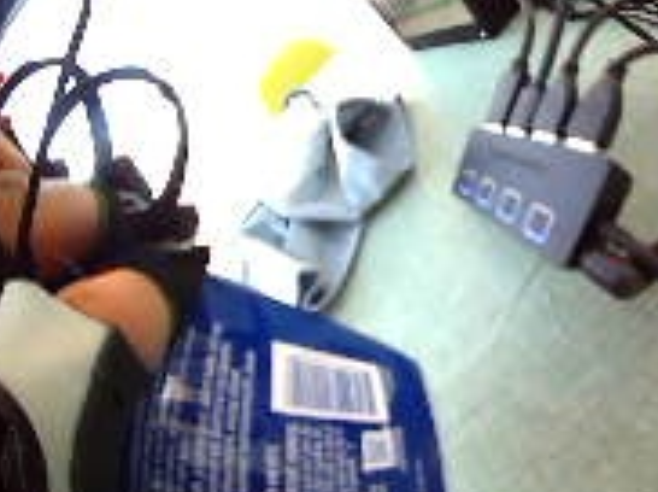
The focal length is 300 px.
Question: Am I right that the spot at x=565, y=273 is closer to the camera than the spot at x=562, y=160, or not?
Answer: no

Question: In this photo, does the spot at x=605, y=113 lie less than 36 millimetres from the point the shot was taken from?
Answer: no

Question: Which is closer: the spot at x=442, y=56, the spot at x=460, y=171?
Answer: spot at x=460, y=171

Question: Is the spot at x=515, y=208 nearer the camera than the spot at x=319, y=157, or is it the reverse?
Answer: spot at x=515, y=208

